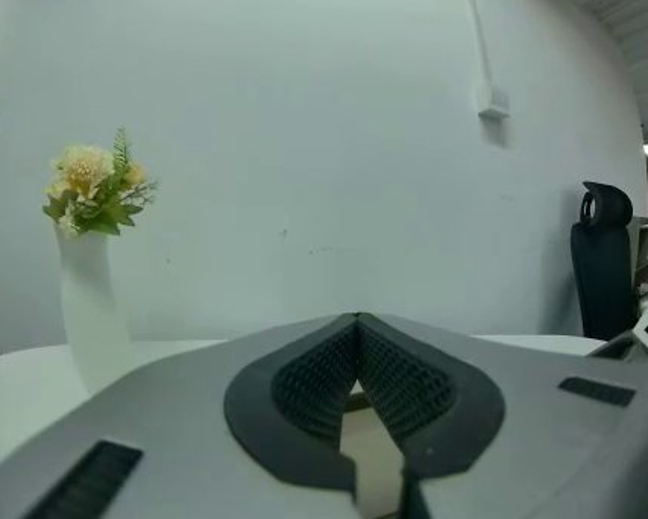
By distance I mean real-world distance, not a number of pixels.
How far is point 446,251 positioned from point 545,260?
419mm

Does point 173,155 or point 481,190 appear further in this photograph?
point 481,190

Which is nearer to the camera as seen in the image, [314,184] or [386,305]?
[314,184]

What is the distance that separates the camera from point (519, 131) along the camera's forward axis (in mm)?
448

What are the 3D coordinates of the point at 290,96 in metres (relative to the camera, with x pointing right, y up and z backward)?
(-0.079, 0.332, -0.395)

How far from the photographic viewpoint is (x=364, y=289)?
50.1cm

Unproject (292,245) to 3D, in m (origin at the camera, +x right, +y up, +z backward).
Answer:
(-0.065, 0.028, -0.467)

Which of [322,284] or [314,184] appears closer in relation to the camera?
[314,184]

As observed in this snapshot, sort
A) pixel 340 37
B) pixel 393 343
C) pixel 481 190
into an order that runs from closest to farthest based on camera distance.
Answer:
pixel 393 343 < pixel 340 37 < pixel 481 190

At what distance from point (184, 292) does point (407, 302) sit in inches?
19.29

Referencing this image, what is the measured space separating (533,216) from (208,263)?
2.845ft

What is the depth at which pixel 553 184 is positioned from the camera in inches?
19.50

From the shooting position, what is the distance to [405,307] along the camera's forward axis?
52.0 centimetres

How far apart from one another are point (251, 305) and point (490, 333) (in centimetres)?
64.5

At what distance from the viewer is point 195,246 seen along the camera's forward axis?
45.1cm

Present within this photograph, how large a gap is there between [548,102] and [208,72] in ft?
3.42

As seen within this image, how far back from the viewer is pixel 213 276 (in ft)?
1.53

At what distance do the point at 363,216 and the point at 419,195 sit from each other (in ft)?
0.46

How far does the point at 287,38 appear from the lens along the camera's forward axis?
360 mm

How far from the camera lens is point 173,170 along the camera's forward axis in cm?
41.3

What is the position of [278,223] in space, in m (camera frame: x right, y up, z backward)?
(-0.092, 0.070, -0.455)

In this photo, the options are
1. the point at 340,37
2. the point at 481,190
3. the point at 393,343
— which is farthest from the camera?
the point at 481,190

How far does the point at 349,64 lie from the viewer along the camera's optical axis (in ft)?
1.26
